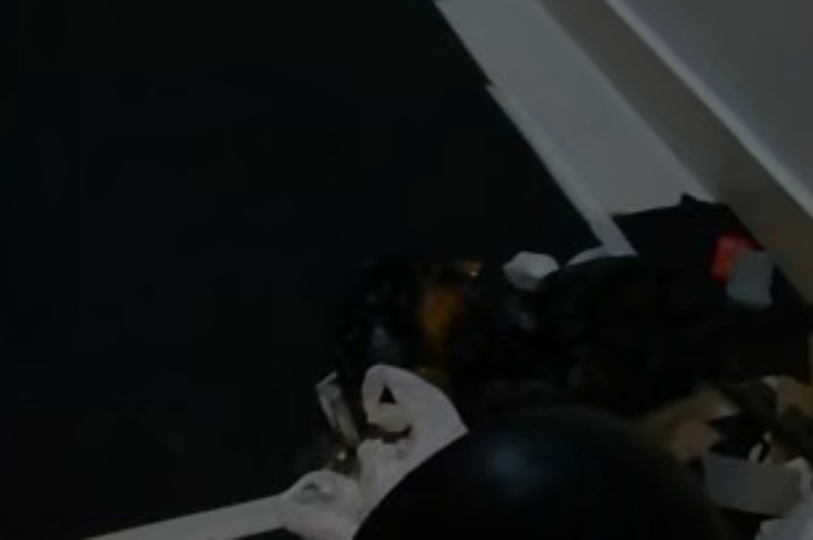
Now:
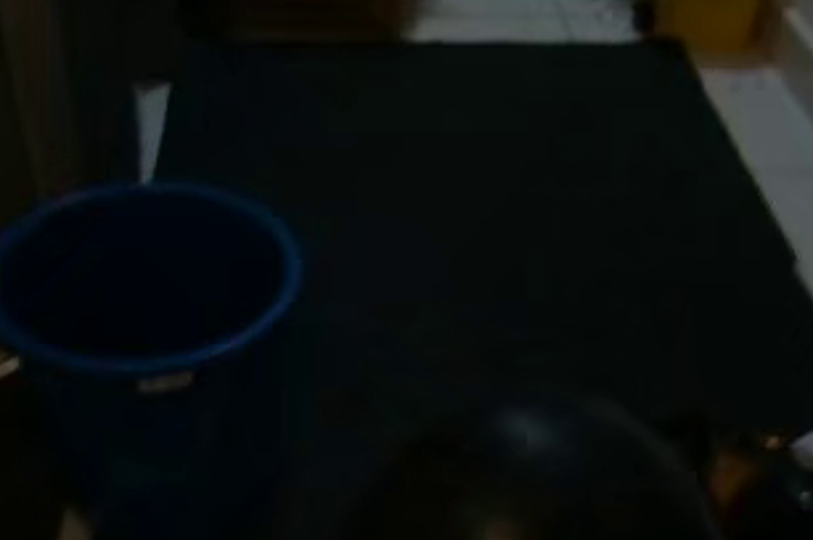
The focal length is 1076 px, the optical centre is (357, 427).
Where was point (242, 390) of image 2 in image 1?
out of view
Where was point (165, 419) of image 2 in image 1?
out of view
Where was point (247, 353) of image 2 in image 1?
out of view
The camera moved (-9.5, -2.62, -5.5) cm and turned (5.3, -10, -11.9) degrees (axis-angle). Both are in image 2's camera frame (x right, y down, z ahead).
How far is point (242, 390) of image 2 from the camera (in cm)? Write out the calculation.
Match in image 1: out of view, so can't triangulate
Depth by eye: about 90.2 cm
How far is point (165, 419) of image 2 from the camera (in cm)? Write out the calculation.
Match in image 1: out of view, so can't triangulate
Depth by eye: about 88.1 cm
